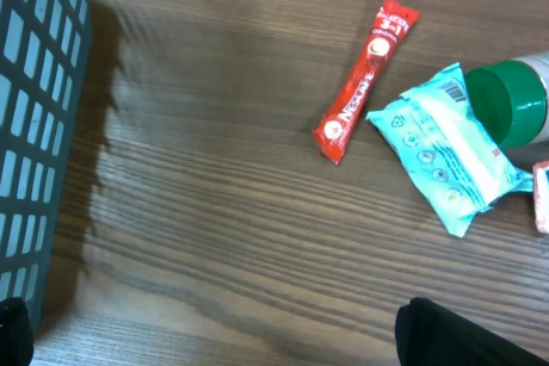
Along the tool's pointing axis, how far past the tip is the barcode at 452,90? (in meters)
approx. 0.229 m
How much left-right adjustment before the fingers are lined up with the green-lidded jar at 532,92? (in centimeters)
right: 21.7 cm
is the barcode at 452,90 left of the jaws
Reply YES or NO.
NO
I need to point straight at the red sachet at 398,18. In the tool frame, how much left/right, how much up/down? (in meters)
right: 0.156 m; up: 0.053 m
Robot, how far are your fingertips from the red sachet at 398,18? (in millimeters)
approx. 336 mm
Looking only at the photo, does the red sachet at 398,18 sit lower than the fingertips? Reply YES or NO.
NO
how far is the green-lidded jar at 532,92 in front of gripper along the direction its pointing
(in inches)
approx. 7.7 in
